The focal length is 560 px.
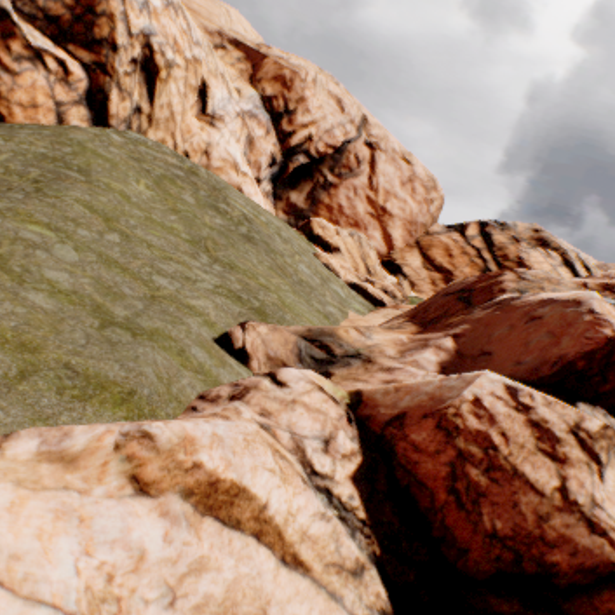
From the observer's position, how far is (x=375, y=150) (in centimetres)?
5920

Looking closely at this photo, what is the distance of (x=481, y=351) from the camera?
47.6 ft

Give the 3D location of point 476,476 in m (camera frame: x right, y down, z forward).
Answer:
(2.74, 2.81, 9.86)

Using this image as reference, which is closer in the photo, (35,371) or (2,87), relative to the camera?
(35,371)

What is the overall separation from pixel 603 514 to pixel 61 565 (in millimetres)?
8312

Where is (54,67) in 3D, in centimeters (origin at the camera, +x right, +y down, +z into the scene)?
(-1324, -1260, 2735)

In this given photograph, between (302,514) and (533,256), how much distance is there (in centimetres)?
5790

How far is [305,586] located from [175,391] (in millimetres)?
4657

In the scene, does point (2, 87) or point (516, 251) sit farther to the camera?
point (516, 251)

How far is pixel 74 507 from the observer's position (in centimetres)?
665

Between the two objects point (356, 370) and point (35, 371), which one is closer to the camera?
point (35, 371)

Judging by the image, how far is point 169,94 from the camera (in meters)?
35.5

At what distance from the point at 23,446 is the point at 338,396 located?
21.5ft

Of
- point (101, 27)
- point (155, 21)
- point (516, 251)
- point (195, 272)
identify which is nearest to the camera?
point (195, 272)

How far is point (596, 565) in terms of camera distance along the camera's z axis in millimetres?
9130

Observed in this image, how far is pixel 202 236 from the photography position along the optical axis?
22.9 metres

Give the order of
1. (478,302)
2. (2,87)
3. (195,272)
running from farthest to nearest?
(2,87)
(195,272)
(478,302)

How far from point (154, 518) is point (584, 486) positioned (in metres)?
7.02

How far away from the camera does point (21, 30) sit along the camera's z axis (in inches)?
1019

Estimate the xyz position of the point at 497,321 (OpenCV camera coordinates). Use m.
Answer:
(4.77, 0.33, 15.18)

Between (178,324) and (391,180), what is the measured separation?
50.0 m

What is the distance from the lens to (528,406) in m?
10.8

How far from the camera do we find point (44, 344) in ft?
33.8
